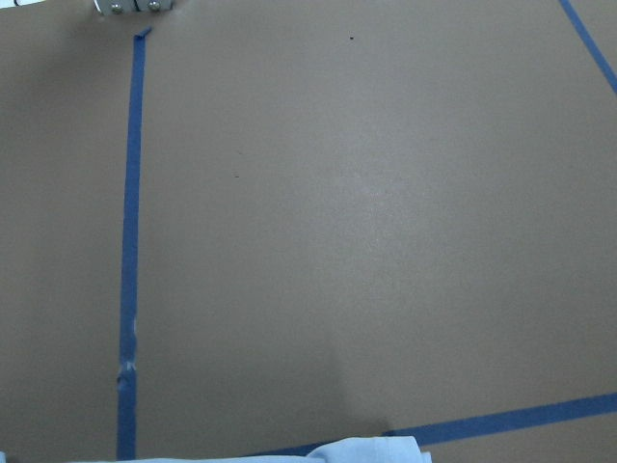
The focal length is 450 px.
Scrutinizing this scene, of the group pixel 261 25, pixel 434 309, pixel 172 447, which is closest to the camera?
pixel 172 447

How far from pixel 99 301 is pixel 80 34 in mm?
257

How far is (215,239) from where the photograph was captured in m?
0.300

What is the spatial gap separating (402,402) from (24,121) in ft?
1.121

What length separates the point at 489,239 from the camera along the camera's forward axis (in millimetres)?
305

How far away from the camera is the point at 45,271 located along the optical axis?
0.286 metres

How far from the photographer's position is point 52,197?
1.026ft

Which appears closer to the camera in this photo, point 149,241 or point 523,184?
point 149,241

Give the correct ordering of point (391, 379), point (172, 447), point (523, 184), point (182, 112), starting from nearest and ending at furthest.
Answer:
point (172, 447)
point (391, 379)
point (523, 184)
point (182, 112)

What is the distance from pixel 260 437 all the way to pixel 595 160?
12.26 inches

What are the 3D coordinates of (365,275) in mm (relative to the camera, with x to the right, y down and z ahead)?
(37, 30, 290)

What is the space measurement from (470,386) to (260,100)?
0.845 ft

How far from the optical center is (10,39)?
1.274 feet

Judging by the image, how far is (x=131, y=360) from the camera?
261mm

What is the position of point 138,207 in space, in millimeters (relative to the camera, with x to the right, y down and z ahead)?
(-119, -15, 310)

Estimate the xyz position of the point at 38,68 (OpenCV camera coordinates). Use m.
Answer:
(-0.228, -0.136, 0.372)

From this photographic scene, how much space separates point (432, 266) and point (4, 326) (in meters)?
0.269

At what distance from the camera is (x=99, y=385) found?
0.832 feet

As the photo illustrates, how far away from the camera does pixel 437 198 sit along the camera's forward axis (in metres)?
0.320

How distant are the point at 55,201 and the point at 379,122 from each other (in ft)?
0.804

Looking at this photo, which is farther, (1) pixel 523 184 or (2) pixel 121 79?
(2) pixel 121 79

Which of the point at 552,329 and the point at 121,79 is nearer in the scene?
the point at 552,329

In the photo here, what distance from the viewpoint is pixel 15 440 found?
23.8cm
